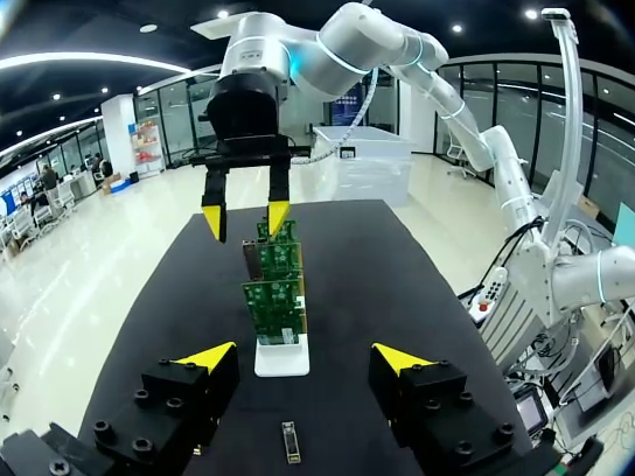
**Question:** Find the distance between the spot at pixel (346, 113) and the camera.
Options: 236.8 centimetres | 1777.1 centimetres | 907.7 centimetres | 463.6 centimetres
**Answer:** 463.6 centimetres

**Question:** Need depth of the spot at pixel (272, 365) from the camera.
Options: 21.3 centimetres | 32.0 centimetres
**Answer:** 32.0 centimetres

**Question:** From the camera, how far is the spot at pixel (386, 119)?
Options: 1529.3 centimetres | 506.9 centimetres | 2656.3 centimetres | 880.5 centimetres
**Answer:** 506.9 centimetres

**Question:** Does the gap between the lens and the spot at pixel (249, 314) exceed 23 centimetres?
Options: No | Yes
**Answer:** Yes

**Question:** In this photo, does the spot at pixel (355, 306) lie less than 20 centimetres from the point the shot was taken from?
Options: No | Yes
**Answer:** No

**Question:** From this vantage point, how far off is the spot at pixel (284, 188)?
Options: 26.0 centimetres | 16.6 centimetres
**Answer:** 26.0 centimetres

